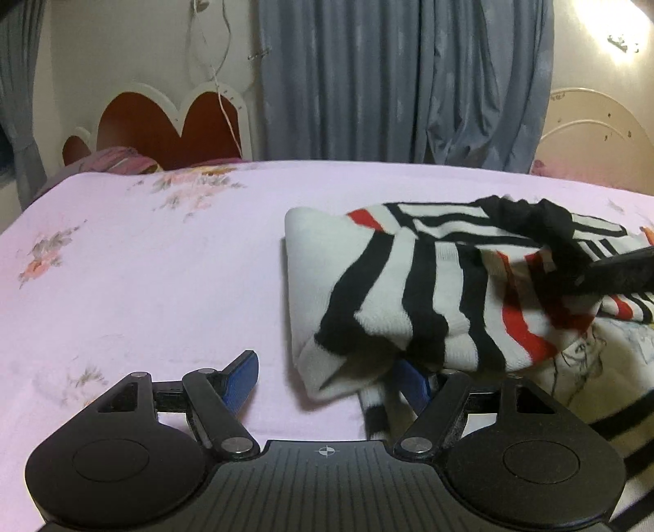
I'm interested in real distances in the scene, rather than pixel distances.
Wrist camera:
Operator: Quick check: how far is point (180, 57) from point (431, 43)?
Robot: approximately 127cm
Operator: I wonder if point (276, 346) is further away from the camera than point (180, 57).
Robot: no
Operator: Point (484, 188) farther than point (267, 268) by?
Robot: approximately 14cm
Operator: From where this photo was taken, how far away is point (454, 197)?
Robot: approximately 35cm
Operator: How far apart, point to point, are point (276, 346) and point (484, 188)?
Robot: approximately 36cm
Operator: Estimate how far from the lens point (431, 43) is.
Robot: approximately 103cm
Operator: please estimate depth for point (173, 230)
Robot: approximately 31cm
